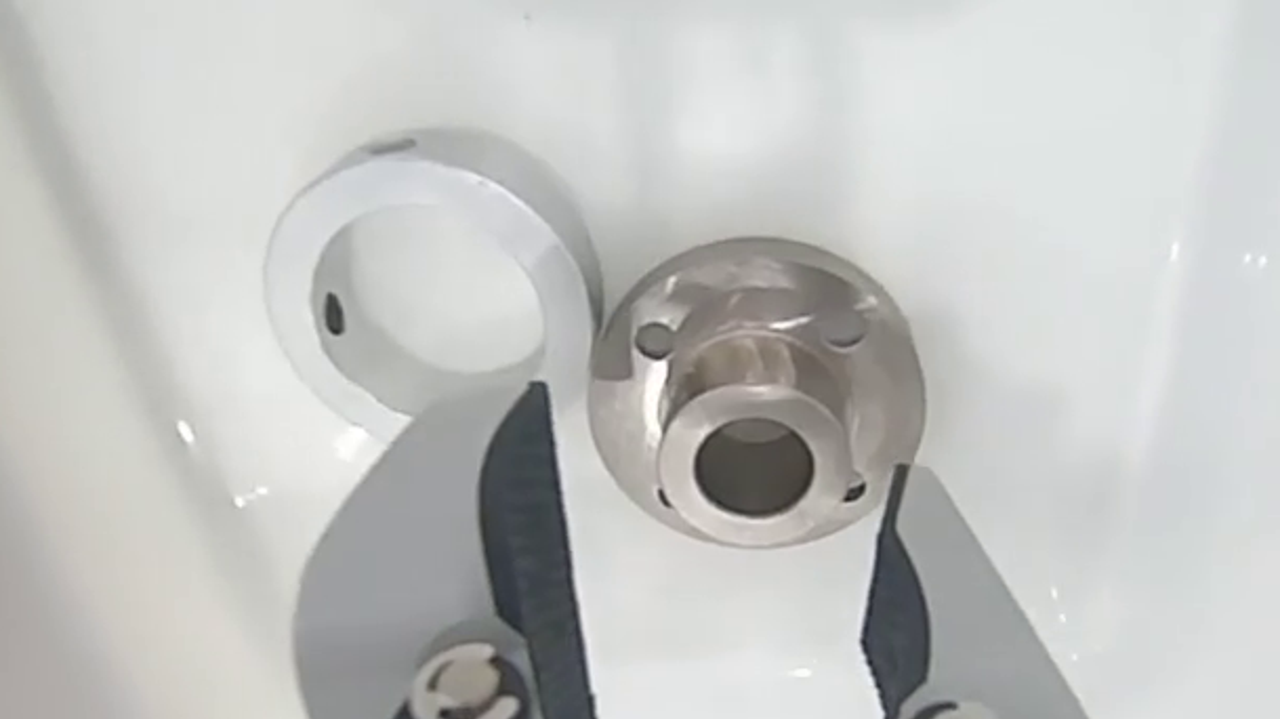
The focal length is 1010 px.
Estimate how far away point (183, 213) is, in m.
0.162
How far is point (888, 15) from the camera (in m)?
0.140
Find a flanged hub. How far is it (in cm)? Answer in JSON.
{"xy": [768, 362], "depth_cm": 15.0}
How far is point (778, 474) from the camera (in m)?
0.160
